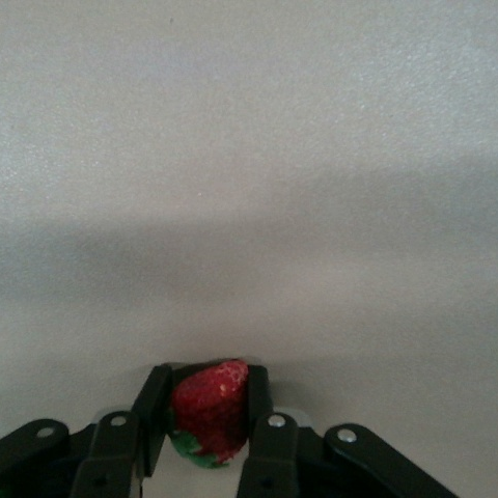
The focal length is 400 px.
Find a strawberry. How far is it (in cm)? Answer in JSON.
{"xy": [208, 402], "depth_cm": 13.6}
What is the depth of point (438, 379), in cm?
14.7
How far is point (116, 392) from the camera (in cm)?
15.7
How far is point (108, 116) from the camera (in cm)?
13.8
